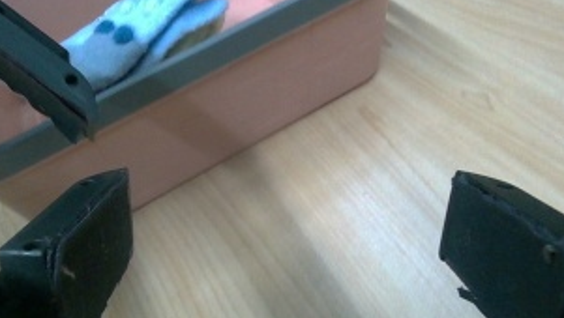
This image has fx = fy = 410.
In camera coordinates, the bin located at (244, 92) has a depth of 8.7 in.
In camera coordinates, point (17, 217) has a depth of 9.8 in.
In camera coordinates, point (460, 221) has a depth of 3.6 in.
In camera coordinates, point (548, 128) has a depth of 9.4 in.
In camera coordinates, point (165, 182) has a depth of 9.2 in.
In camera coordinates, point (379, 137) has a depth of 9.9 in.
